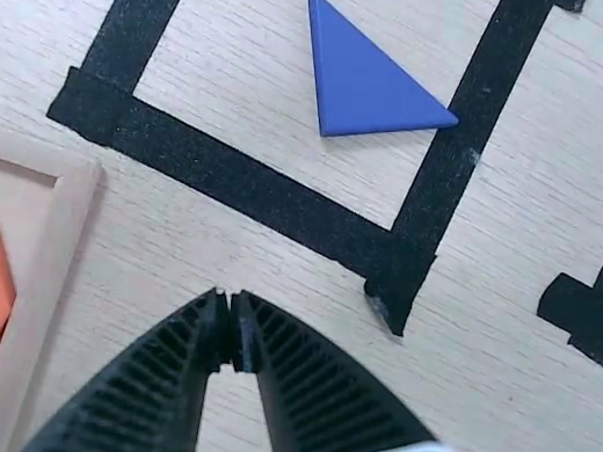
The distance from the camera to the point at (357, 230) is 7.3 inches.
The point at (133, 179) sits 6.8 inches from the camera.
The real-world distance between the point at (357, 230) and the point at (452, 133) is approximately 1.9 inches.
